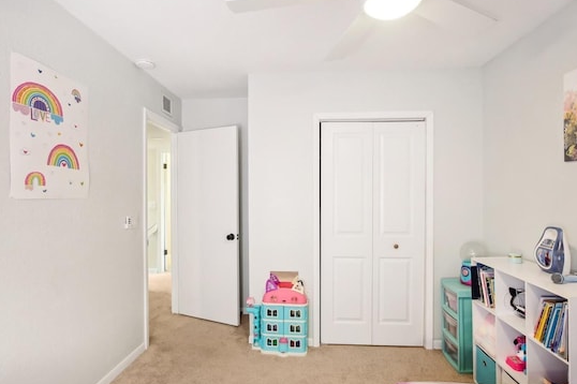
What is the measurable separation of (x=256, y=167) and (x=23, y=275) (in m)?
1.74

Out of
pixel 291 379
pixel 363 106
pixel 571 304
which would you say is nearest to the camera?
pixel 571 304

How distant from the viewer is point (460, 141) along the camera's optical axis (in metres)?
2.65

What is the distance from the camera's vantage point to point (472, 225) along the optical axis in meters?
2.65

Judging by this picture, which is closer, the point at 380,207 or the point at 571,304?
the point at 571,304

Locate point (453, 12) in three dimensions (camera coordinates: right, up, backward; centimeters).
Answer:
(75, 82, -140)

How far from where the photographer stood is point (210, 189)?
3.20 metres

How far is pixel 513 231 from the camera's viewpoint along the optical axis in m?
2.27

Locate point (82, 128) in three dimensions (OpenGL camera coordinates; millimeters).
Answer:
(-1315, 405, -1881)

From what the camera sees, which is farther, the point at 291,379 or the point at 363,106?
the point at 363,106

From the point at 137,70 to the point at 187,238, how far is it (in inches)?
68.2

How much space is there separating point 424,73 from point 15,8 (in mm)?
2808

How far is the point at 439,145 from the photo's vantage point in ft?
8.71

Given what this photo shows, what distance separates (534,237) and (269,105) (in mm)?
2222

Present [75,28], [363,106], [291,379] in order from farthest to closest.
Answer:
[363,106] → [291,379] → [75,28]

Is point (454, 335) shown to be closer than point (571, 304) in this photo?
No

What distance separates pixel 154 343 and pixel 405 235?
2473 millimetres

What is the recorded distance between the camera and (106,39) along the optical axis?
2.08 metres

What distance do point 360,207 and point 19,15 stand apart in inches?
100

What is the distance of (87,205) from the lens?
192cm

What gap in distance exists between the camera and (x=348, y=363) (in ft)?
7.93

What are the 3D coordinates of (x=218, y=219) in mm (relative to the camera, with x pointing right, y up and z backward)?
(-752, -292, -3177)

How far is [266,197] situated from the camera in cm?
272
